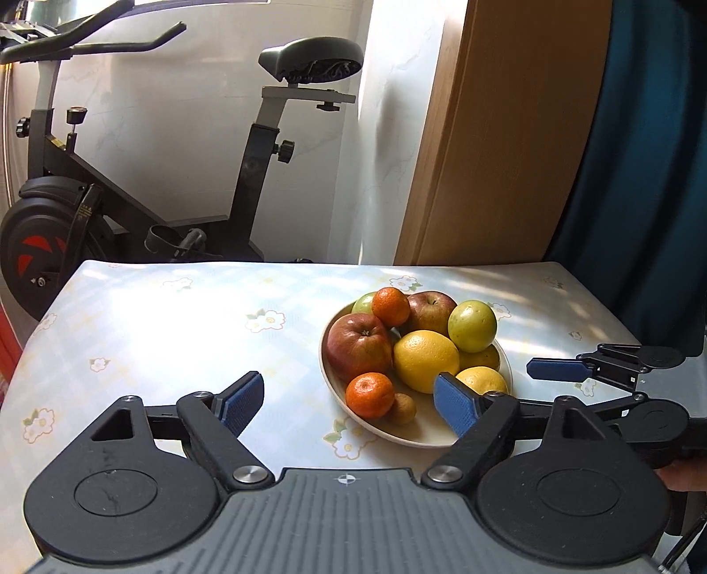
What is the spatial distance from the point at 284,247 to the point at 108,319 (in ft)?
2.755

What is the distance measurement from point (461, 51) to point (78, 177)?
82.2 centimetres

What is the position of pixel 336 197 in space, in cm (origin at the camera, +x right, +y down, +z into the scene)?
(-3.7, -33.2, 105.0)

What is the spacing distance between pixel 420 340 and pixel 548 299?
0.336 metres

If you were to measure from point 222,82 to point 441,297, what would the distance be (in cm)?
87.1

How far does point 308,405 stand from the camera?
0.281 meters

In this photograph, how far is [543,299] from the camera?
0.476 meters

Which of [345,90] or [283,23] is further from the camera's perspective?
[345,90]

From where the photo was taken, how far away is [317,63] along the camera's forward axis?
0.501 m

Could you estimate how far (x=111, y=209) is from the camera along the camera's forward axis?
2.043ft

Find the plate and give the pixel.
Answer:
[420, 437]

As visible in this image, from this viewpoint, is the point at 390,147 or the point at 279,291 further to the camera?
the point at 390,147

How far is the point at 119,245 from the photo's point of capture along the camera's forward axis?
69.1cm

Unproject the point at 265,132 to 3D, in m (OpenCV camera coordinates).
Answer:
(-0.177, -0.356, 0.627)

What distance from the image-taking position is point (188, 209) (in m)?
0.951

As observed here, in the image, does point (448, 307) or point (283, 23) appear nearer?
point (448, 307)

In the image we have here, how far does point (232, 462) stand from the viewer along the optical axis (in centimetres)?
6.2

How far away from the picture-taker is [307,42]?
1.442 ft
